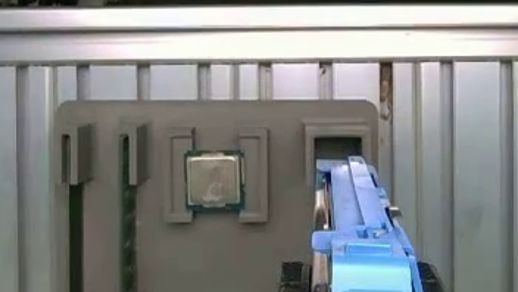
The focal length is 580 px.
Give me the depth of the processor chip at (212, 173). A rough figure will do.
Its depth is about 36 centimeters.

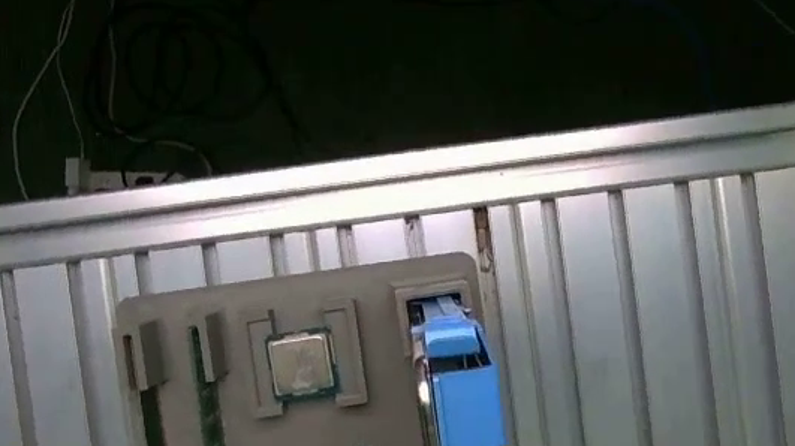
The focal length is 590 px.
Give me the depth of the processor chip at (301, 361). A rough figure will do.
Its depth is about 32 centimeters.

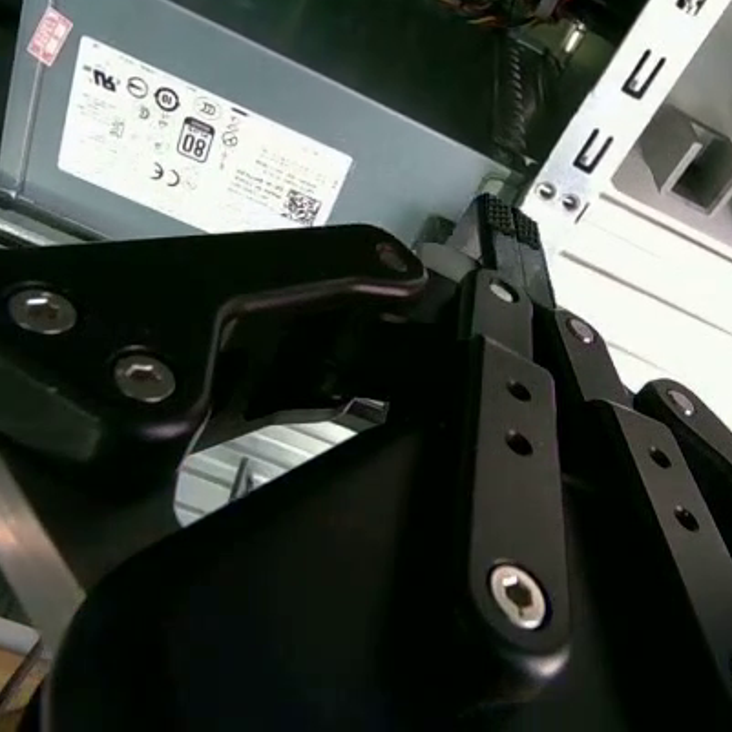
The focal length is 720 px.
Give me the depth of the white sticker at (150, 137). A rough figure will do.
Its depth is about 20 centimeters.

